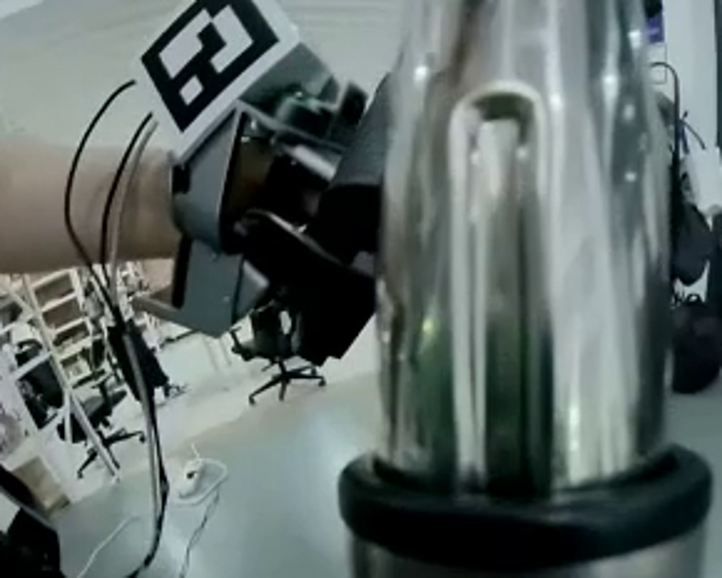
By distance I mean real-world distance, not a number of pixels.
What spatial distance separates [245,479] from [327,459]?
372mm

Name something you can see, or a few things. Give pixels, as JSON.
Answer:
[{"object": "wand", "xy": [521, 145]}]

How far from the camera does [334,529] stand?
1.12 metres

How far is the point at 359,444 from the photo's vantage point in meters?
1.61

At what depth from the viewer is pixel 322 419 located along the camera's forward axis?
6.591 feet

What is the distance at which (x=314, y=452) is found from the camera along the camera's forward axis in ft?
5.45

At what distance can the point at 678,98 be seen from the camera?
4.137 feet

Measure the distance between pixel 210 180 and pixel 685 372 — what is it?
1.80 metres

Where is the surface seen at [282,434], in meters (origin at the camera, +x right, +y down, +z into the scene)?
(-0.433, 0.710, 1.940)

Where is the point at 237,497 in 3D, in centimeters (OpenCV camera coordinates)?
(-54.8, 77.6, 144.6)

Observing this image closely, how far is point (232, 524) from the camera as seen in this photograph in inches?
50.34

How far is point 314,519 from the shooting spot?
120.1 centimetres

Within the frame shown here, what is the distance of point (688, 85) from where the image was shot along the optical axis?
51.80 inches
